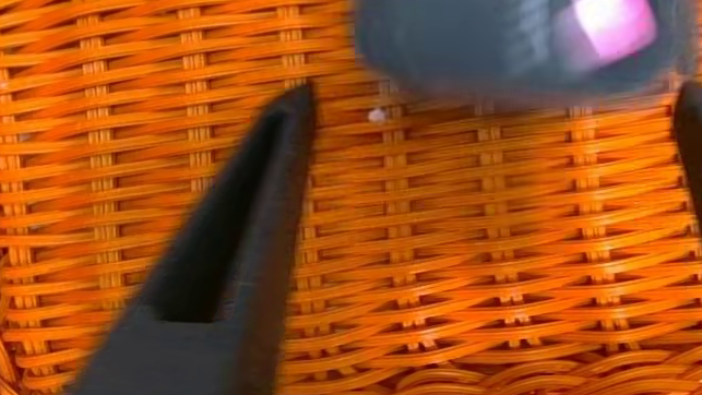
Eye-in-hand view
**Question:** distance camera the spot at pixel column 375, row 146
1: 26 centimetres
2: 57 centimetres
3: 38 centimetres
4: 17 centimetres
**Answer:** 4

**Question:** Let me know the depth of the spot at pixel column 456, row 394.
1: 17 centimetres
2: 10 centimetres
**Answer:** 1

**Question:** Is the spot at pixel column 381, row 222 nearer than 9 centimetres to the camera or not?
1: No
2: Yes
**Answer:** 1

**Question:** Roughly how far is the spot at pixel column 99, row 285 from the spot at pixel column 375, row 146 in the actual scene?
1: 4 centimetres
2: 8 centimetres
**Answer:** 2

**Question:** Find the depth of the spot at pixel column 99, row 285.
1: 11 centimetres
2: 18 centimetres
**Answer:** 2

